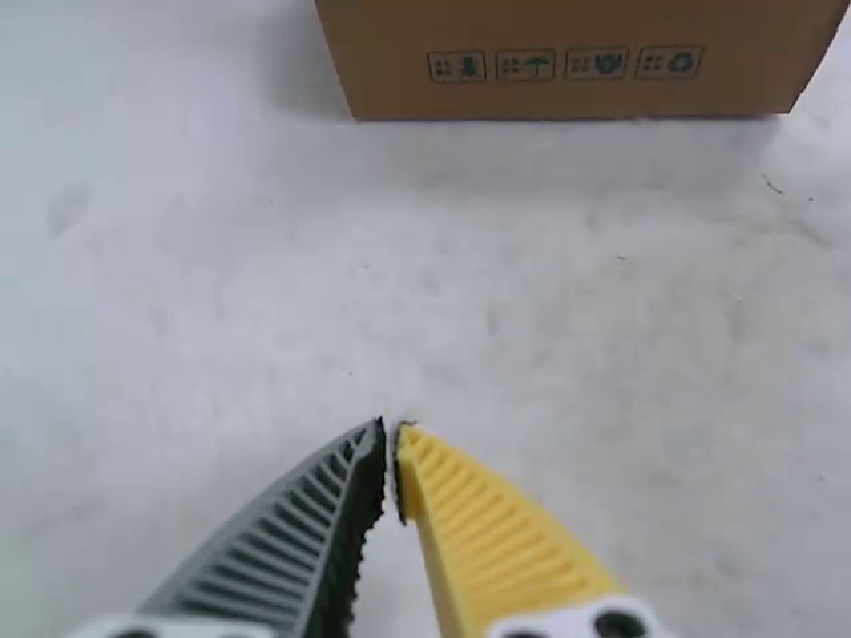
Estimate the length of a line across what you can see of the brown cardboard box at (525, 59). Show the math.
Actual size ≈ 16.7 cm
Edge pixels: (334, 59), (821, 59)
Size in pixels = 821 − 334 = 487 px
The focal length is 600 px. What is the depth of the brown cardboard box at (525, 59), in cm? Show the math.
Depth = focal length × actual size ÷ size in pixels = 600 × 16.7 ÷ 487 = 20.6 cm
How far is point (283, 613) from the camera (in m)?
0.080
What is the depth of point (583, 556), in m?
0.092
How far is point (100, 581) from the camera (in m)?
0.162
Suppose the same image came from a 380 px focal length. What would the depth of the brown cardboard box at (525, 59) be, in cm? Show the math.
Depth = focal length × actual size ÷ size in pixels = 380 × 16.7 ÷ 487 = 13.0 cm
